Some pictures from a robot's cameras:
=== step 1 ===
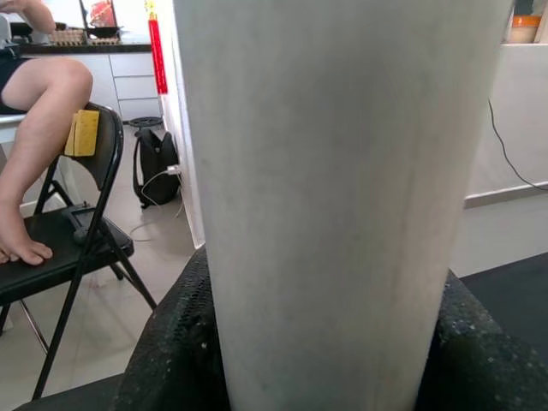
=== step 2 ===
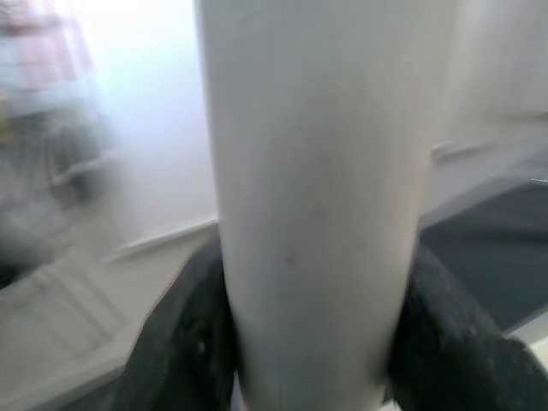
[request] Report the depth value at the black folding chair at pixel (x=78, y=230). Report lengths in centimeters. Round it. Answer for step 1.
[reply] 84 centimetres
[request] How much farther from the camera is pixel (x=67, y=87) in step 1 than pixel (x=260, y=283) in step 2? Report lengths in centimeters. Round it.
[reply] 78 centimetres
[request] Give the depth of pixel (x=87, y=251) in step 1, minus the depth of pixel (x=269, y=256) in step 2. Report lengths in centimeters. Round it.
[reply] 73 centimetres
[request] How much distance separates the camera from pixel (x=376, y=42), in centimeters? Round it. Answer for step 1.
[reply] 4 centimetres
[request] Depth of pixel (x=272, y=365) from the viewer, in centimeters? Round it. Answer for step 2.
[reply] 7 centimetres
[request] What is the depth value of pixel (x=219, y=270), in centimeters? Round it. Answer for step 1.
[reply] 6 centimetres
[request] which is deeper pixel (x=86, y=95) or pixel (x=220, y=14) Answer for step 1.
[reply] pixel (x=86, y=95)
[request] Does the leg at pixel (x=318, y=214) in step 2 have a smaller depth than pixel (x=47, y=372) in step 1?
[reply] yes
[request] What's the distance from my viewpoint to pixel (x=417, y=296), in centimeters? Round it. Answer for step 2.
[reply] 6 centimetres
